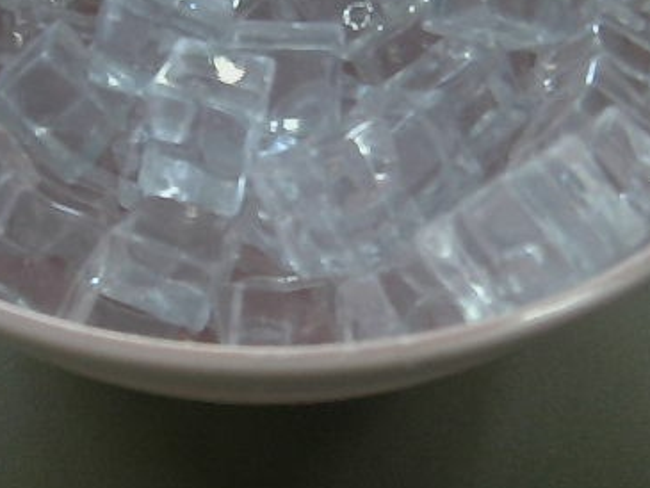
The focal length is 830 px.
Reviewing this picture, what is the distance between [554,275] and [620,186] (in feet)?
0.071

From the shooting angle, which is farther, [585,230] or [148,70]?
[148,70]

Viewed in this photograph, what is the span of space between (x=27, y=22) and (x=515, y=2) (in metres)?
0.107

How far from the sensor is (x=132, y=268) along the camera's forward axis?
154 millimetres

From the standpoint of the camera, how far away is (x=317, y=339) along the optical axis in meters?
0.151

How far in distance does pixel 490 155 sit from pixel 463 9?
0.034 metres

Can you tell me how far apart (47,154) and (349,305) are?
68 millimetres

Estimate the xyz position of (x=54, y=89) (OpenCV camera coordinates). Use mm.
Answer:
(-54, -31, 162)

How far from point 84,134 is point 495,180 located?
0.270ft

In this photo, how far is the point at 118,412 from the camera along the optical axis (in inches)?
7.58

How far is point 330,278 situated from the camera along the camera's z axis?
0.152 metres

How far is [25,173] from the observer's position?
157mm

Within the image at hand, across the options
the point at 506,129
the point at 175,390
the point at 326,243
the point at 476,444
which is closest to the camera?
the point at 175,390

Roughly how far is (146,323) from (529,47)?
0.100 m

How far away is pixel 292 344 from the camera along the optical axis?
0.152 meters

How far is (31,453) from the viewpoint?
186 mm

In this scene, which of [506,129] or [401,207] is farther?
[506,129]

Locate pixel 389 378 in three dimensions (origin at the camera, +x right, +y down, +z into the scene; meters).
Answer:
(0.009, 0.018, 0.115)

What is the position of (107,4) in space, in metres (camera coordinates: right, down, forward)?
(-0.045, -0.050, 0.169)

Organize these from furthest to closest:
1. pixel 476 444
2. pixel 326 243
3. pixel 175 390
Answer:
1. pixel 476 444
2. pixel 326 243
3. pixel 175 390

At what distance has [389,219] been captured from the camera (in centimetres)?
15.4

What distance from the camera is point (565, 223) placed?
0.430ft

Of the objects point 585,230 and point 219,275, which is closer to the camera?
point 585,230
